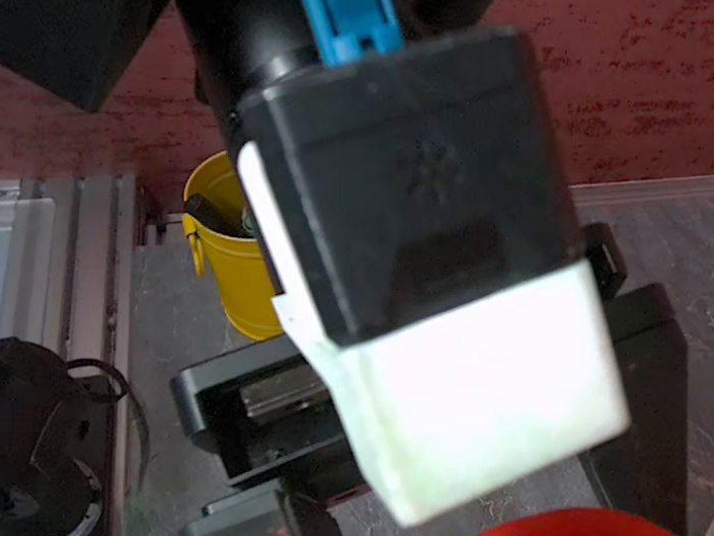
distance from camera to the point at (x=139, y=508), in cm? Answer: 53.1 cm
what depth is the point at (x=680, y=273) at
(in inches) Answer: 25.1 in
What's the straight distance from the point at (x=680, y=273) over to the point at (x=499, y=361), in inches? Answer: 24.9 in
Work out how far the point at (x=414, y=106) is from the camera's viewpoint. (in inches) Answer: 3.2 in
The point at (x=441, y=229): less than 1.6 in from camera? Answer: no
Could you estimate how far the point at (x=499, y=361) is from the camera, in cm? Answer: 8.0 cm
